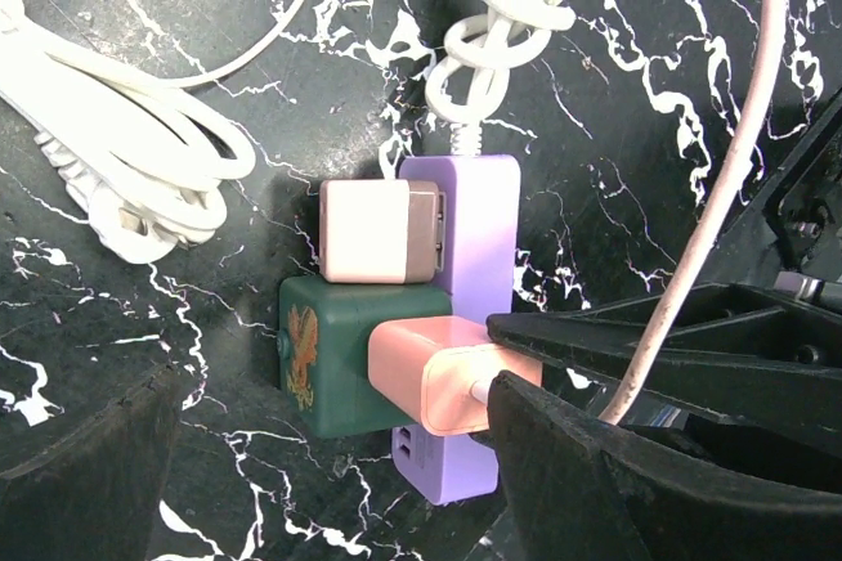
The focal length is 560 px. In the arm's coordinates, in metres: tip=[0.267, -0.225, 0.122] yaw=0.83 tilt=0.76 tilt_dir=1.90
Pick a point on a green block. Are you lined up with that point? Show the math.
Green block: at (330, 314)
Going straight down, the gripper lands at: (234, 303)
Error right in the image ≈ 0.020 m
Error up in the image ≈ 0.005 m
Image right, in the arm's axes = (cos(yaw), sin(yaw)) = (cos(0.83), sin(0.83)) = (0.675, 0.738)
Image up, in the arm's axes = (-sin(yaw), cos(yaw)) = (-0.738, 0.675)
Move = error right * image right + error up * image up = 0.020 * (0.675, 0.738) + 0.005 * (-0.738, 0.675) = (0.010, 0.018) m
Goal = tip + move = (0.267, -0.225) + (0.010, 0.018) = (0.277, -0.207) m
Length of the move = sqrt(0.010^2 + 0.018^2) = 0.021 m
Lined up (within 0.02 m)? 0.021 >= 0.02, so no
